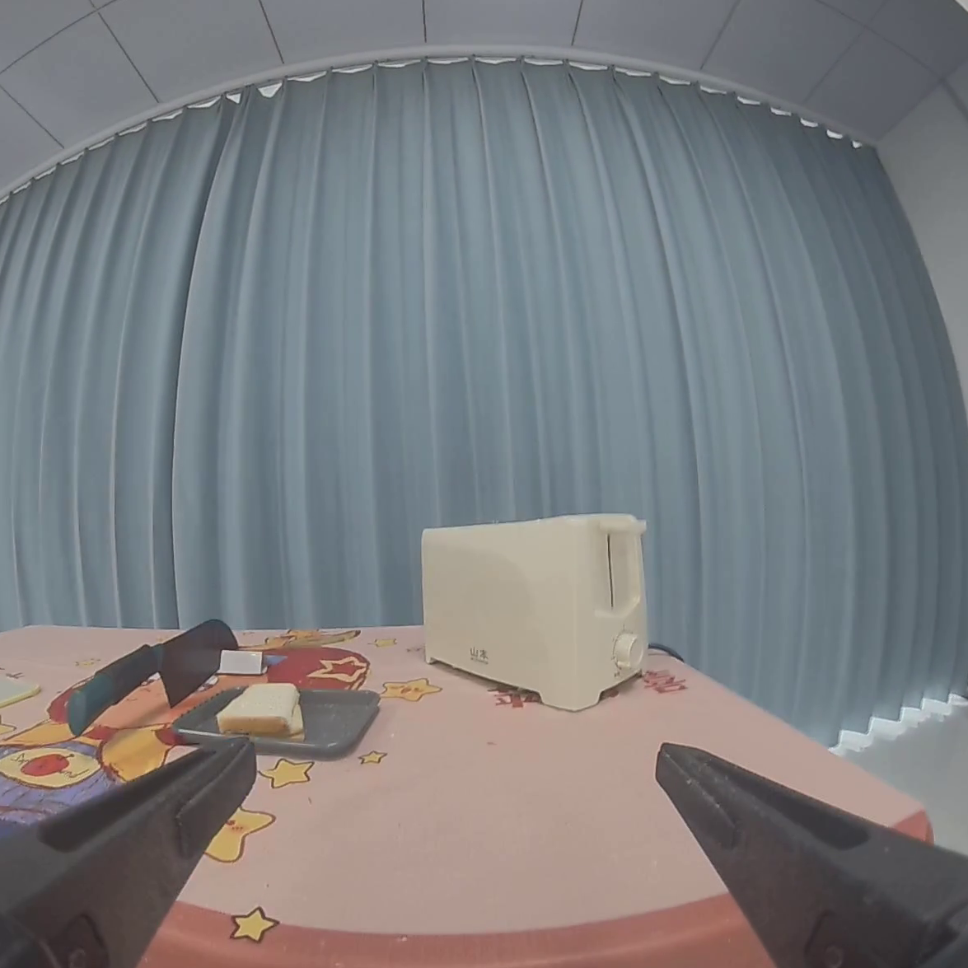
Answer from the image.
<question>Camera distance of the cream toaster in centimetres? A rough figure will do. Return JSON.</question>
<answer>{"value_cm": 35}</answer>
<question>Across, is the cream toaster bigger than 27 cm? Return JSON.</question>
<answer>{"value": false}</answer>
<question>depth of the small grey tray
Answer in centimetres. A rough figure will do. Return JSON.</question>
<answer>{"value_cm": 33}</answer>
